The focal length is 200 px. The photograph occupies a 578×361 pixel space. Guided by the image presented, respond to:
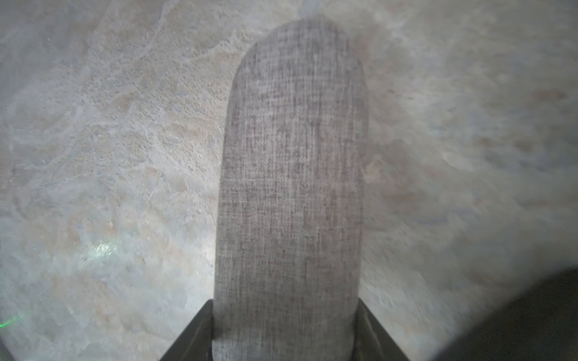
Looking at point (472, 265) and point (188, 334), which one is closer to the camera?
point (188, 334)

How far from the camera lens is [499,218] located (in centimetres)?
11.4

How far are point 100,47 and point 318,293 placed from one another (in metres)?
0.243

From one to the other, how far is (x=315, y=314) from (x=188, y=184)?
0.128 metres

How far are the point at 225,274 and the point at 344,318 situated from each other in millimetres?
47

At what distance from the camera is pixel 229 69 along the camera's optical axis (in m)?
0.145

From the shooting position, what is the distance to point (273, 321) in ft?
0.235

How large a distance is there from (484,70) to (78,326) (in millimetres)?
362

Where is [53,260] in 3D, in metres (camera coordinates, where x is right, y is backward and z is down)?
(-0.217, -0.192, 0.062)

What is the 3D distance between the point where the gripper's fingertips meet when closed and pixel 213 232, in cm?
8.1

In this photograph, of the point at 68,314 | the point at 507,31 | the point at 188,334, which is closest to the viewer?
the point at 188,334

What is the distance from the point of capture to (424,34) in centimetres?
11.9

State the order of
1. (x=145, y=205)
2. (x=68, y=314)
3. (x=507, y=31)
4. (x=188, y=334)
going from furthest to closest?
(x=68, y=314), (x=145, y=205), (x=507, y=31), (x=188, y=334)

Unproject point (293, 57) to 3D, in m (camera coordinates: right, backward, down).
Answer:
(0.005, -0.071, -0.044)

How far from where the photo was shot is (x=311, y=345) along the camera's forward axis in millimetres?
71

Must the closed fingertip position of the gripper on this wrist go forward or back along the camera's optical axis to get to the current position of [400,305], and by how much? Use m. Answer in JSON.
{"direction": "forward", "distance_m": 0.032}

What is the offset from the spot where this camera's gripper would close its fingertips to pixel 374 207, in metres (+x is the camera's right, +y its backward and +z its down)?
(0.059, -0.033, -0.040)

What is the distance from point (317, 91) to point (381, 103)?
0.076m

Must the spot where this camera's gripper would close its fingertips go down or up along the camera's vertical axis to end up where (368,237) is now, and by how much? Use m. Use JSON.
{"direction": "up", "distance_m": 0.022}

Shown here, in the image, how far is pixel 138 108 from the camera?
165 millimetres

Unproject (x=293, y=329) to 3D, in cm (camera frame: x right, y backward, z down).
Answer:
(0.4, -7.1, 4.6)

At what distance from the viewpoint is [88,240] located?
0.598 feet

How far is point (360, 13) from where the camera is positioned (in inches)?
4.97

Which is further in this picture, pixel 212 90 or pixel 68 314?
pixel 68 314

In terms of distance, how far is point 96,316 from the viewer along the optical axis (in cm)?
18.3

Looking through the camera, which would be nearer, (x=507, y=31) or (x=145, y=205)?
(x=507, y=31)

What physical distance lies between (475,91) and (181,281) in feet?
0.756
